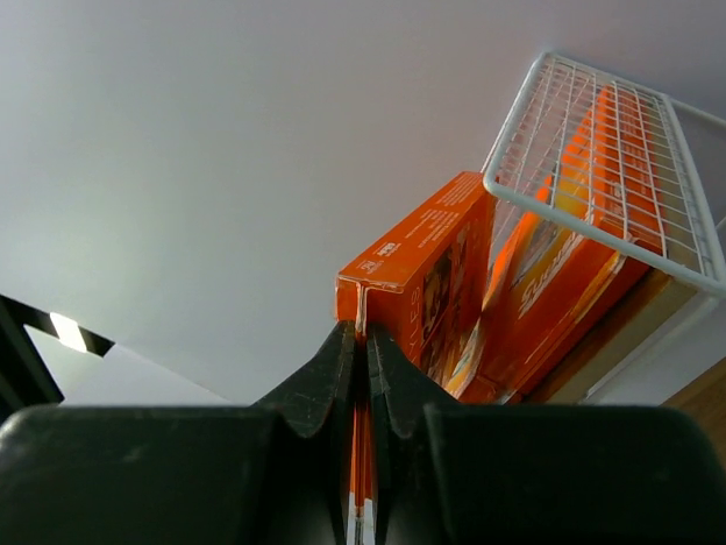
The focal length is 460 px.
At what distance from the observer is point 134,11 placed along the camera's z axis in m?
0.352

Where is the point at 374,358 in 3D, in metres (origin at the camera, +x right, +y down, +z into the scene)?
(0.003, 0.020, 0.109)

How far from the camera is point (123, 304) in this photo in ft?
2.217

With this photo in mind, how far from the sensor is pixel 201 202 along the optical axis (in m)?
0.460

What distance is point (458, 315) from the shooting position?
0.665ft

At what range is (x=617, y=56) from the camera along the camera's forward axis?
0.877 ft

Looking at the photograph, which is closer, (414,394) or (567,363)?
(414,394)

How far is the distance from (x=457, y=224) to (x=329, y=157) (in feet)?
0.730

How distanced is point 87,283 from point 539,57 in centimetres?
67.4

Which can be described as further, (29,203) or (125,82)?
(29,203)

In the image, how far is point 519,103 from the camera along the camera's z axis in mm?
208

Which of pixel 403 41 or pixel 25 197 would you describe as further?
pixel 25 197

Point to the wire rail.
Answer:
[598, 213]

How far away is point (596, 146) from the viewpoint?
20.0 centimetres

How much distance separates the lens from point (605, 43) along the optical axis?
0.265 meters

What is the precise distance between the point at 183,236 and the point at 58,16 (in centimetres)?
22.5

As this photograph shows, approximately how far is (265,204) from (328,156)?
0.090 m

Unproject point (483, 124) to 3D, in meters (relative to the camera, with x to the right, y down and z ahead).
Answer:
(0.084, -0.104, 0.318)
